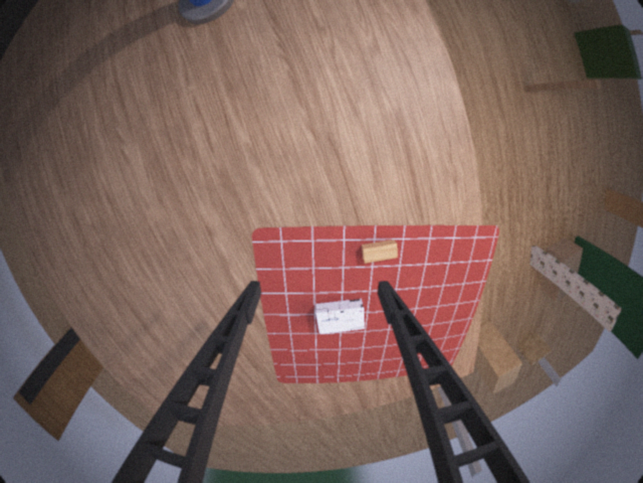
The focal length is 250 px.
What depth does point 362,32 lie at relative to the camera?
10.24 inches

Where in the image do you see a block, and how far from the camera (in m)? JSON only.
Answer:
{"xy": [379, 251], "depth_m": 0.373}

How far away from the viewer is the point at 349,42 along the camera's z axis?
0.267 metres

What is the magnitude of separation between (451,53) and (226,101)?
137.6cm

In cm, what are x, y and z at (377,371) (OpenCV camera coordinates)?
(13.1, 30.5, 51.3)

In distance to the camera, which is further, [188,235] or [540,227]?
[540,227]

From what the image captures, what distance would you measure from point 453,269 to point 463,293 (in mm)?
72

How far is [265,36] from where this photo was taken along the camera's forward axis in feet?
0.850

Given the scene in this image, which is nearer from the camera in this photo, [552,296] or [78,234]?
[78,234]

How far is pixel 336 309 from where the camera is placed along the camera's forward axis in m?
0.407

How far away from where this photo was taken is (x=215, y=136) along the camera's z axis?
1.031ft

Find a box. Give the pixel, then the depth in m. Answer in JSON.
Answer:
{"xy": [340, 316], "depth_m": 0.407}

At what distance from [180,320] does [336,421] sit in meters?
2.553

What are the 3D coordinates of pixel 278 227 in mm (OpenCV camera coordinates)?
(-65, -21, 371)

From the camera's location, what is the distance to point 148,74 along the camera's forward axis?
0.263 m

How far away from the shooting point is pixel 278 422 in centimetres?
61.2

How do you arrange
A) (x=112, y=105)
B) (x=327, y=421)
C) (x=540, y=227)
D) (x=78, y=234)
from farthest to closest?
1. (x=327, y=421)
2. (x=540, y=227)
3. (x=78, y=234)
4. (x=112, y=105)

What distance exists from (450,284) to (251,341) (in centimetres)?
41.1

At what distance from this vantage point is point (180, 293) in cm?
41.7
